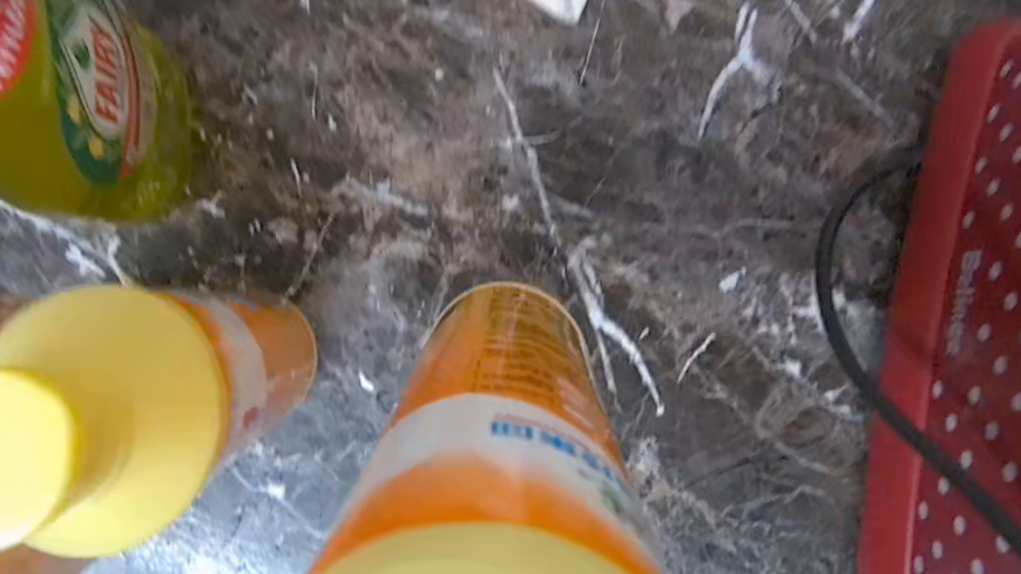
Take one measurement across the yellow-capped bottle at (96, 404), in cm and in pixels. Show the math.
Real size: about 5.2 cm
Endpoints: (15, 315), (189, 506)
Size in the image = sqrt((189 - 15)^2 + (506 - 315)^2) = 258 px
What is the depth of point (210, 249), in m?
0.368
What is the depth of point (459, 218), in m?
0.378
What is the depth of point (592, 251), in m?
0.381
